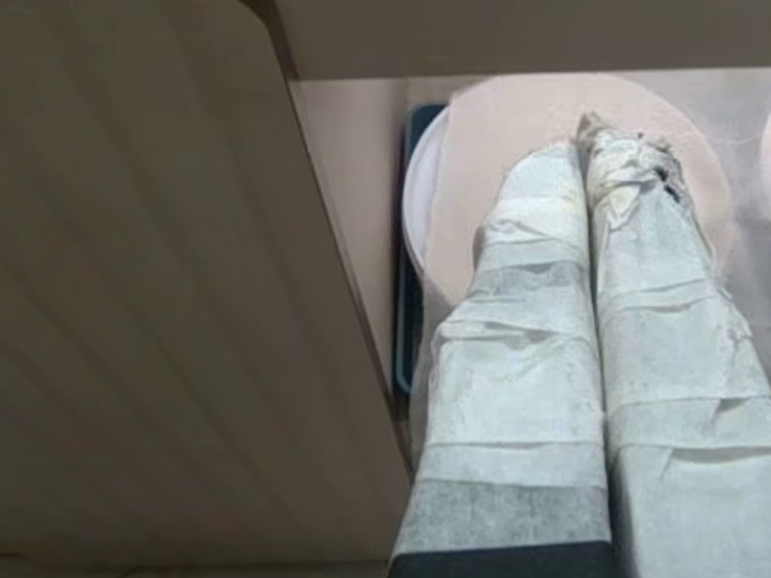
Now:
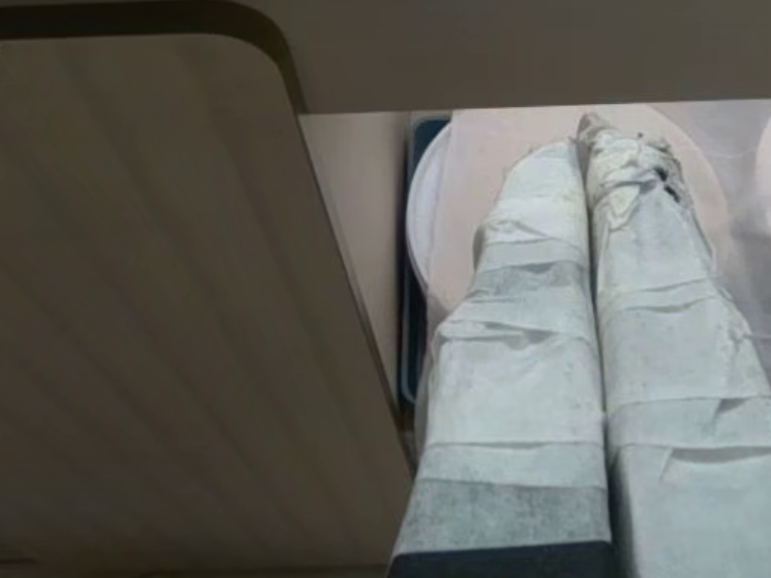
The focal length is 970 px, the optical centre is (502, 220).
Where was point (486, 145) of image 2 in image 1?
[484, 130]
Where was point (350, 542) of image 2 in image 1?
[344, 537]
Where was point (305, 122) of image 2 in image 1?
[296, 92]
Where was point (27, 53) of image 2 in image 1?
[1, 8]
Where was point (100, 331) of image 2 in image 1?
[84, 313]
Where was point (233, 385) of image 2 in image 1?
[222, 372]
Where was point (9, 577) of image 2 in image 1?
out of view
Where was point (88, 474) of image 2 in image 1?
[74, 465]
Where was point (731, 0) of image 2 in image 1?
out of view
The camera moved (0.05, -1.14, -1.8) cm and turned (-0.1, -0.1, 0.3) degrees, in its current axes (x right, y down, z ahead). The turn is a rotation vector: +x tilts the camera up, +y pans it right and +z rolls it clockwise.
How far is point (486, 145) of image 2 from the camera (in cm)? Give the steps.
Same point in image 1: (484, 130)
Lens distortion: small
With the camera's turn undone = (484, 130) rotated by (0.1, 0.1, -0.3) degrees = (485, 128)
Parallax in y = 128 - 145 = -17 px
Pixels from centre = 128 - 220 = -92 px
Depth = (focal length * move down - pixels from centre * move ahead) / parallax = (970 * (-1.14) - (-92) * (-1.8)) / (-17) = (-1105.8 - 165.6) / (-17) = -1271.4 / (-17) = 74.8 cm
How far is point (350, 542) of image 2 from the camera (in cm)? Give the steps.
Same point in image 1: (344, 537)
Lens distortion: small
With the camera's turn undone = (344, 537) rotated by (0.1, 0.1, -0.3) degrees = (347, 536)
Parallax in y = 536 - 542 = -6 px, too small to triangulate
Depth ~ 95.2 cm
